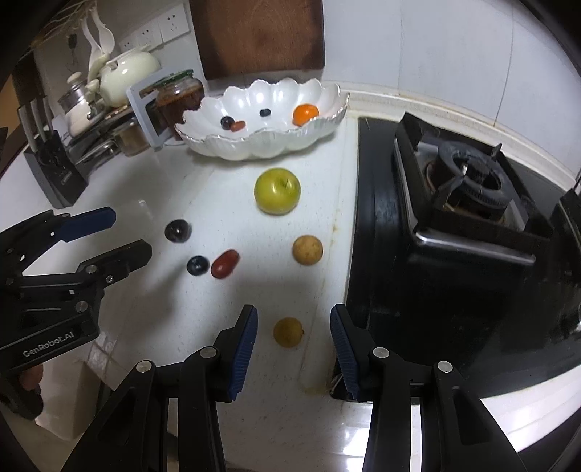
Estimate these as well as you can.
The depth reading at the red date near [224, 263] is 19.8 cm.
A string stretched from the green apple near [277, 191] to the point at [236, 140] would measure 9.1 cm.
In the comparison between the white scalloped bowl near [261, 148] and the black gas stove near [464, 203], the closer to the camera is the black gas stove.
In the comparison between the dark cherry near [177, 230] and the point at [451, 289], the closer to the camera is the point at [451, 289].
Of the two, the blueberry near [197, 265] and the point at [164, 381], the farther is the blueberry near [197, 265].
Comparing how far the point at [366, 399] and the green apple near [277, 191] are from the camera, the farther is the green apple near [277, 191].
